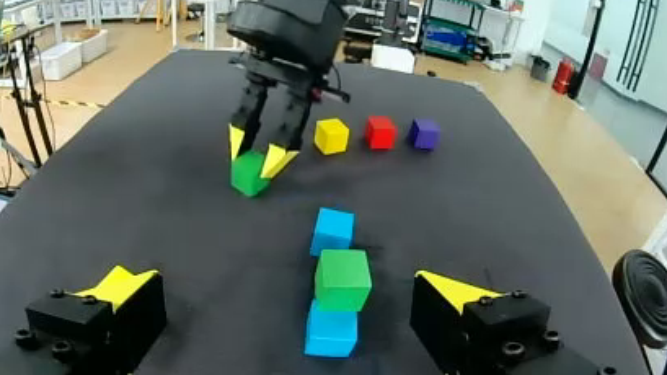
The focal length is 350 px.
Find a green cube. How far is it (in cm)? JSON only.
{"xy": [343, 282], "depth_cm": 19.5}
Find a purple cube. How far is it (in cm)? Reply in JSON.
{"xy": [423, 131], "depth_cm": 43.7}
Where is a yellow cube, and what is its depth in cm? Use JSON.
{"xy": [331, 131], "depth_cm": 40.9}
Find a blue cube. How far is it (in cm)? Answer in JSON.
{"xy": [331, 335], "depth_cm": 19.3}
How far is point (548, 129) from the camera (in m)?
2.459
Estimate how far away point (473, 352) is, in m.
0.063
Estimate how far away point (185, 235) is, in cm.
28.7
